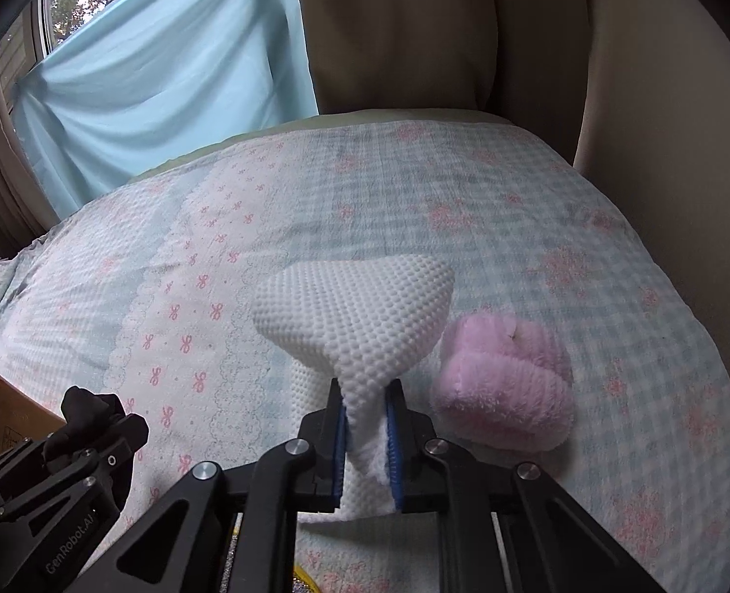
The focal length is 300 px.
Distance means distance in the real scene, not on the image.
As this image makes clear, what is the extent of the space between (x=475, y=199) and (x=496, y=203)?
2.1cm

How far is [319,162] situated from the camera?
35.7 centimetres

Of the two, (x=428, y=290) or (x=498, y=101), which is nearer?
(x=428, y=290)

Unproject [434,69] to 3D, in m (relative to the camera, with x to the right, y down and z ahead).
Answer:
(0.132, -0.437, 0.443)

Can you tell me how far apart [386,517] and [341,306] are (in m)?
0.106

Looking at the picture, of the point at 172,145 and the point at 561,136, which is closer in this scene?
the point at 561,136

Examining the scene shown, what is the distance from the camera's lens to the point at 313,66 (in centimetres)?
48.0

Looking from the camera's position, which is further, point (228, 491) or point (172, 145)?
point (172, 145)

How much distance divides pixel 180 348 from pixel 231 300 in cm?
5.8

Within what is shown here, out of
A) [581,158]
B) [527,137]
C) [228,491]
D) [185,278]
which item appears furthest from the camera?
[581,158]

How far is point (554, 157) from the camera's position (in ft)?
1.050

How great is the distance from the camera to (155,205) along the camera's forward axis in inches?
15.03

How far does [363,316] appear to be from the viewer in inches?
4.71

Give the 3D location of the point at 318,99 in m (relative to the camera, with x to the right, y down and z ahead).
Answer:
(-0.099, -0.430, 0.547)

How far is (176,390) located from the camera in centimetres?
18.0

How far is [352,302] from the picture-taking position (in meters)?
0.126

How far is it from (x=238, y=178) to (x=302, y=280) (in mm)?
312

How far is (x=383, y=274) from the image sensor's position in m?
0.139

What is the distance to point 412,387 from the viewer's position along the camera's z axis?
16.2 centimetres

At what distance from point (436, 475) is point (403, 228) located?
0.696ft

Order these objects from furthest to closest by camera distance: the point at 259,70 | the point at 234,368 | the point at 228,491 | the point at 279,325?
the point at 259,70 > the point at 234,368 > the point at 279,325 > the point at 228,491

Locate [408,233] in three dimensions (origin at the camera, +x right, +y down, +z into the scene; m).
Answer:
(0.036, -0.053, 0.247)

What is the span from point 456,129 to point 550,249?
0.271 metres
